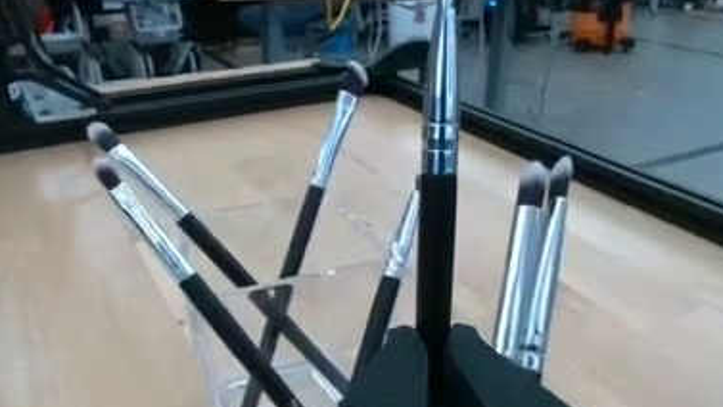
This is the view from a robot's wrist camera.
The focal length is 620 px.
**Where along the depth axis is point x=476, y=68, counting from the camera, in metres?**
Estimated at 3.884 metres.

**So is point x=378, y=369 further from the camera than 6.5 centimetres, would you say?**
Yep.

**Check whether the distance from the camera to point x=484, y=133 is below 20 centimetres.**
Nope.

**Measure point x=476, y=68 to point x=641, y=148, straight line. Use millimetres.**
1286 millimetres or so.

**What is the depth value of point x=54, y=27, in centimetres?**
192.3 centimetres.

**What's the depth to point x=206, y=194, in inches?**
Close to 17.0 inches.

